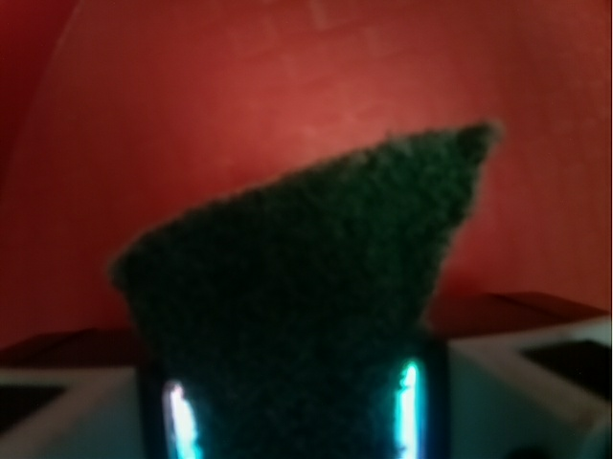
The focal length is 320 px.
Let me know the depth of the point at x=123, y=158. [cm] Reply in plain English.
The range from the camera to the point at x=123, y=158 is 6.8 cm.

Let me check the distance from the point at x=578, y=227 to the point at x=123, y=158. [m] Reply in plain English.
As the crow flies, the point at x=578, y=227 to the point at x=123, y=158 is 0.106 m.

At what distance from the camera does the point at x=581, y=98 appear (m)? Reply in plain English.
From where the picture was taken, the point at x=581, y=98 is about 0.066 m away.

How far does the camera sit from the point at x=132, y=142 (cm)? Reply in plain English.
Looking through the camera, the point at x=132, y=142 is about 6.7 cm away.

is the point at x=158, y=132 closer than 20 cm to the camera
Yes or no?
Yes.

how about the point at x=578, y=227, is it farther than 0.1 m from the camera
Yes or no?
No.

